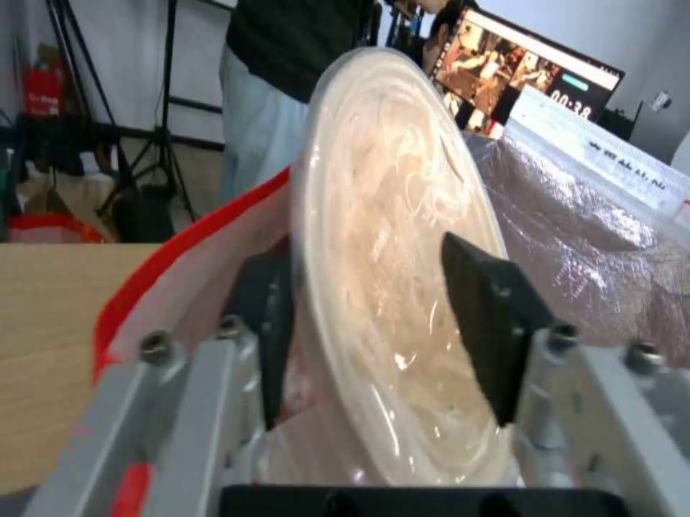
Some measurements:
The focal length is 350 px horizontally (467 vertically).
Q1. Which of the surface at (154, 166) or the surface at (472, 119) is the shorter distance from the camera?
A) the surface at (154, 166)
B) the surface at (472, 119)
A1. B

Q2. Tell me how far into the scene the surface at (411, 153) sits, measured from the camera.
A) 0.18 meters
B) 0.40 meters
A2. A

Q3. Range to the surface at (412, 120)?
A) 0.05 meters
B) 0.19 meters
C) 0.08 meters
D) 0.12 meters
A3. B

